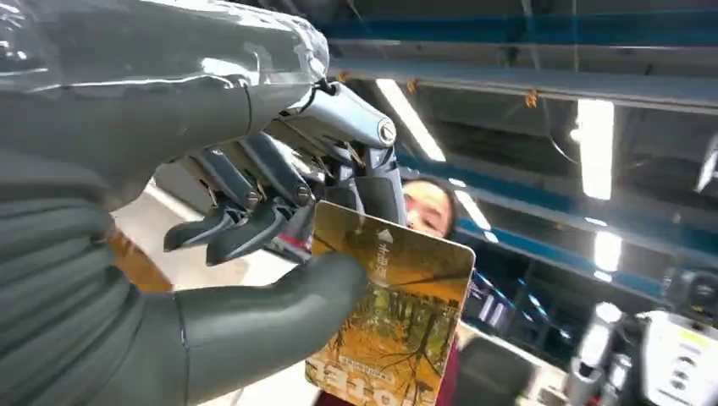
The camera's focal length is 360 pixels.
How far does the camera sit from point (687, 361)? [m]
I'd estimate 1.347 m.
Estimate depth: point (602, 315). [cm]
Its depth is about 157.5 cm.
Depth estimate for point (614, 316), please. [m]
Maybe 1.546 m.
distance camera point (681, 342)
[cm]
The depth is 138.0 cm.
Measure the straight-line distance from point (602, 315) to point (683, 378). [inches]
The distance is about 12.7 in.
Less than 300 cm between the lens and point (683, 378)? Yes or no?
yes
